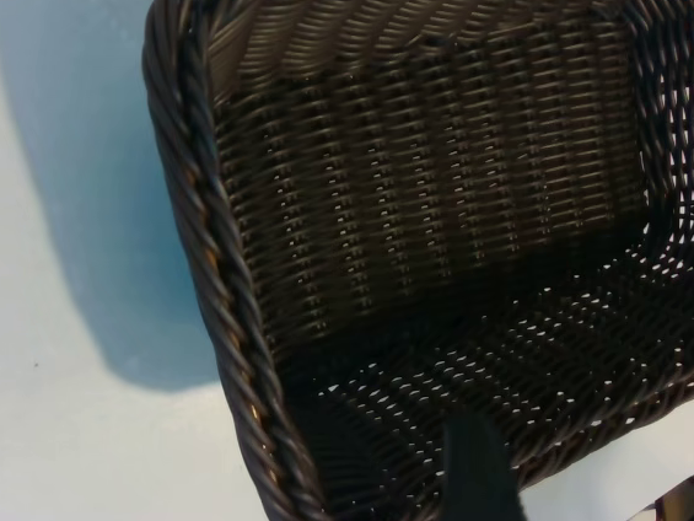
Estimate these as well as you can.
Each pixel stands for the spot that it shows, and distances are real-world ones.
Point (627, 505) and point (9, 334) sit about 39 centimetres from each other.
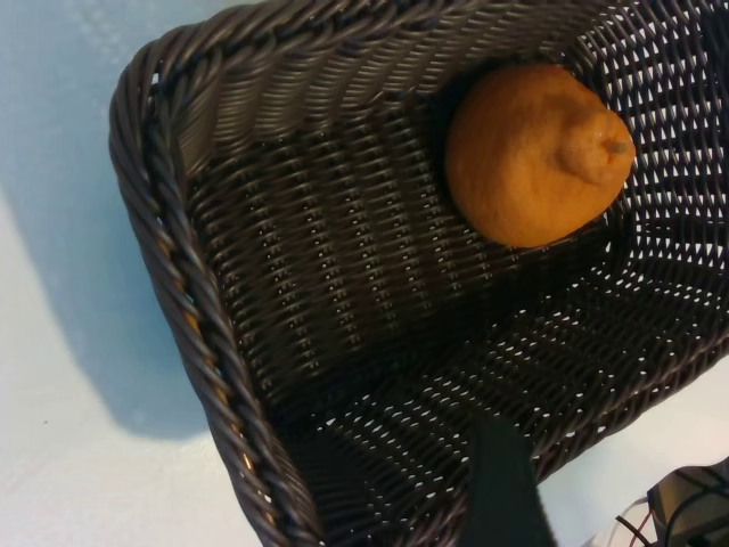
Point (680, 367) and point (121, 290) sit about 25 centimetres from each other.
